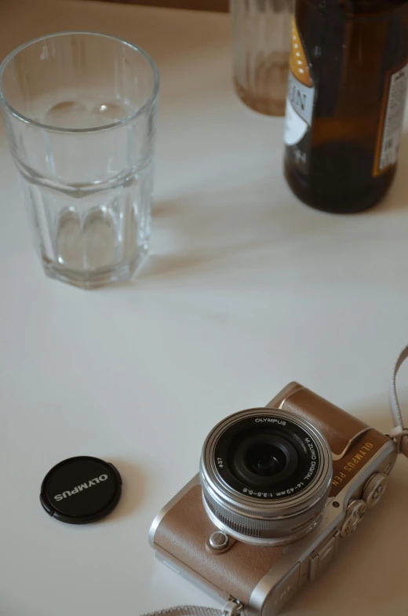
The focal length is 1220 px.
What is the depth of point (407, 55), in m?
0.678
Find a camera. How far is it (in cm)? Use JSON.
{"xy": [272, 501], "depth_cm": 52.3}
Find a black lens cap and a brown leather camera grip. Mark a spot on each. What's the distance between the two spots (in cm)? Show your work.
Black lens cap: at (81, 490), depth ≈ 59.1 cm
Brown leather camera grip: at (213, 566), depth ≈ 53.9 cm
Offset in the image plane ≈ 6.8 cm
Depth offset = 59.1 − 53.9 = 5.2 cm
Total distance = √(offset in the image plane² + depth offset²) = √(6.8² + 5.2²) = 8.6 cm
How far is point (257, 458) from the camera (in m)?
0.551
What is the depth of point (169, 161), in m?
0.792
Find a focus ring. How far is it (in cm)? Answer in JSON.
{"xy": [264, 523], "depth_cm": 52.3}
